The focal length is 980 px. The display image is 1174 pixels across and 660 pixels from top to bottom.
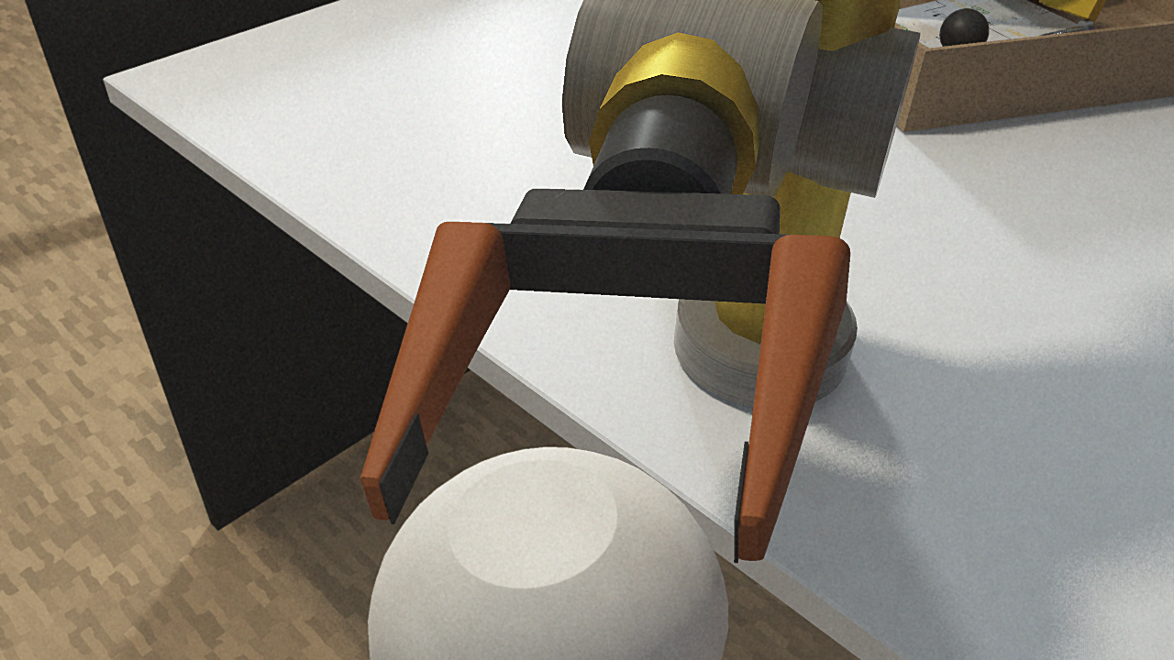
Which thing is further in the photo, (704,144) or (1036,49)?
(1036,49)

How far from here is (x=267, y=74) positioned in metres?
0.91

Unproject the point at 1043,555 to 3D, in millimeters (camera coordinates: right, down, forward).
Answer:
(243, 120, 524)

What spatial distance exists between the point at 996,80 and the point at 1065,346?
0.986 feet

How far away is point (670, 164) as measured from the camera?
33.4cm

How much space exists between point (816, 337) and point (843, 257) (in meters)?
0.04

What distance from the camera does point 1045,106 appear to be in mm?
884

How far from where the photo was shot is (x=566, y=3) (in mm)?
1048

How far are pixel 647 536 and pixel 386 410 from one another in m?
0.09

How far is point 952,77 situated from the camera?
832 mm

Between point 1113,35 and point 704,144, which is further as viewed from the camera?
point 1113,35

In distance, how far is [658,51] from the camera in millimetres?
389

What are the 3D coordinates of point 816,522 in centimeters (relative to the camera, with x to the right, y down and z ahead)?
(12.5, 10.5, 53.6)

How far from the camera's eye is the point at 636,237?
0.32 metres

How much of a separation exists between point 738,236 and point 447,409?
4.404 feet

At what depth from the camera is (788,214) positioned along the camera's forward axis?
53.1 centimetres
